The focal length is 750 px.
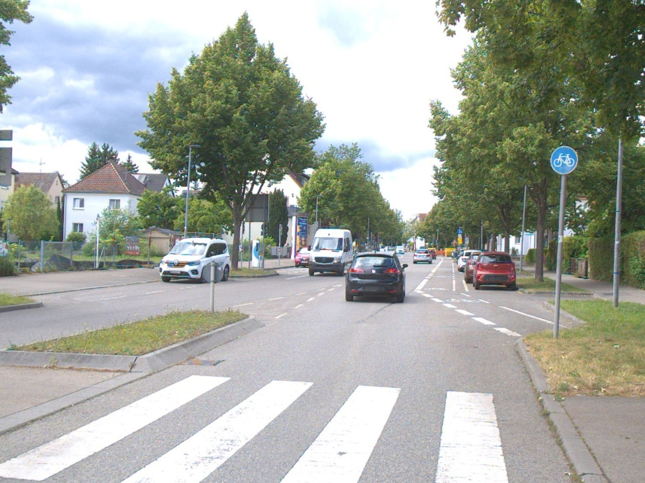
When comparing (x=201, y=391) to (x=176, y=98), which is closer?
(x=201, y=391)

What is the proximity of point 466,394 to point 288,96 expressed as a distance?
3152cm

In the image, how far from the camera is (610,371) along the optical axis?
880 cm

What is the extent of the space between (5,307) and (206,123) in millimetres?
19893

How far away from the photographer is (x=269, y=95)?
36.8 metres

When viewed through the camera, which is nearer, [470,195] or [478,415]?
[478,415]

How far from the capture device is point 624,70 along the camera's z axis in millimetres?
12417

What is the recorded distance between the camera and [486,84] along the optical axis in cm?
2931

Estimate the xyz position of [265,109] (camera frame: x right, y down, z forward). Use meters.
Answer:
(-2.84, -6.23, 37.07)

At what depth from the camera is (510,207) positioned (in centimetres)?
5284

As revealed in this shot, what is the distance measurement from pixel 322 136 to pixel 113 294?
18.0 metres

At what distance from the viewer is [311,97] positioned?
40589mm

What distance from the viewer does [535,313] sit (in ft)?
60.3

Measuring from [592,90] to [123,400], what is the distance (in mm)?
11493

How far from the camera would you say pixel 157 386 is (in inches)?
321

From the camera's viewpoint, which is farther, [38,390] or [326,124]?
[326,124]

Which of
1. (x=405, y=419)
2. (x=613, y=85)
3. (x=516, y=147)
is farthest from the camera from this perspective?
(x=516, y=147)

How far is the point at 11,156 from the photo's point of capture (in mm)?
18530

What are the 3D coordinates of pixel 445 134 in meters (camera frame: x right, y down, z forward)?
(5.51, -4.54, 33.19)

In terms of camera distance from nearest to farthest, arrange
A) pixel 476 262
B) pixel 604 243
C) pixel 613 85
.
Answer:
pixel 613 85 < pixel 476 262 < pixel 604 243

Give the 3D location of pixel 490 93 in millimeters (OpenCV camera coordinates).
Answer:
(7001, -5895, 30977)

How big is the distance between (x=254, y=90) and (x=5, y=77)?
71.1 ft

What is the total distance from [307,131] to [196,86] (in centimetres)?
620
